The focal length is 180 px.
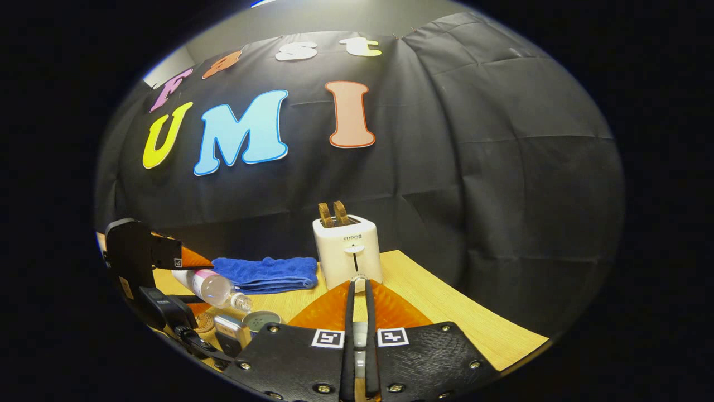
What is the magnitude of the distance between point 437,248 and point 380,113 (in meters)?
0.583

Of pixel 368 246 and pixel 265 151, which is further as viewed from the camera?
pixel 265 151

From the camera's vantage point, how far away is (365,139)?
57.0 cm

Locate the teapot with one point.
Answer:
(261,319)

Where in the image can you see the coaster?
(203,322)

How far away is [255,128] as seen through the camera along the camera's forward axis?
1.505 feet

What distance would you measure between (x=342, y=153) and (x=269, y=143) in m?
0.240

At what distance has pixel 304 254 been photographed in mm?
531

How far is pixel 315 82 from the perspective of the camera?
511mm

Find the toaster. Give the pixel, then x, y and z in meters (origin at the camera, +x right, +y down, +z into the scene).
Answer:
[346,248], at (-0.021, 0.088, 0.315)

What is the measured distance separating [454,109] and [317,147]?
493 mm

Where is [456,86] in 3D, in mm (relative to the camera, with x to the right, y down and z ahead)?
(361, -495, 435)

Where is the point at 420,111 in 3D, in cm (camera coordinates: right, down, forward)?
(23.5, -40.3, 55.4)

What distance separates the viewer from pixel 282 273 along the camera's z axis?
395 millimetres

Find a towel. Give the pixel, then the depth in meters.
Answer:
[265, 274], 0.383 meters

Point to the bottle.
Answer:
(214, 287)

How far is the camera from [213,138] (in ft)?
1.370

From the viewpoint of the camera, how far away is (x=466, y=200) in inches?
17.92

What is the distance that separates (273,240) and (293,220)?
0.098 metres

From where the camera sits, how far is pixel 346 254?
1.037ft

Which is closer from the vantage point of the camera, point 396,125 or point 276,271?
point 276,271

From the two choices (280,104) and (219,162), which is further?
(280,104)
